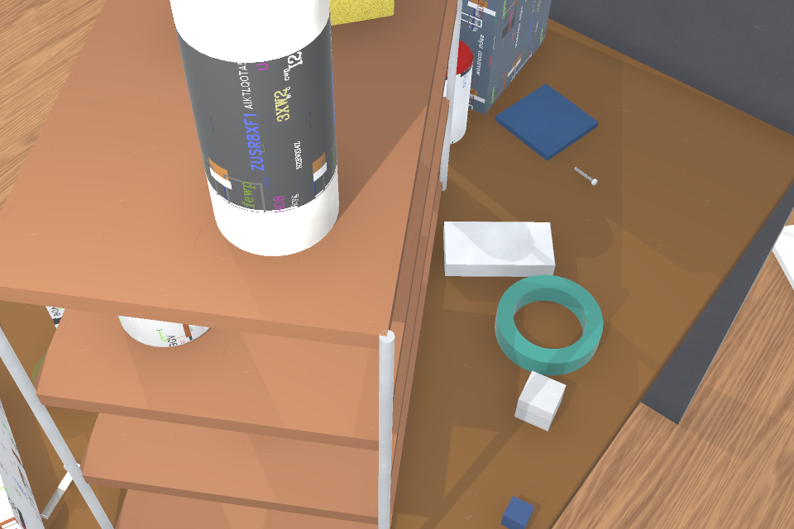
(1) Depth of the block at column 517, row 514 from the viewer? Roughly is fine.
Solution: 89 cm.
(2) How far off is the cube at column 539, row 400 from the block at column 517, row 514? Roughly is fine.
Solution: 11 cm.
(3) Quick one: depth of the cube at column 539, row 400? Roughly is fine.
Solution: 94 cm.
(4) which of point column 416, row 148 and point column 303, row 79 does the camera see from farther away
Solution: Point column 416, row 148.
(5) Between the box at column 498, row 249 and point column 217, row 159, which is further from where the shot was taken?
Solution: The box at column 498, row 249.
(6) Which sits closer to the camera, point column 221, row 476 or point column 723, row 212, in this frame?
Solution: Point column 221, row 476.
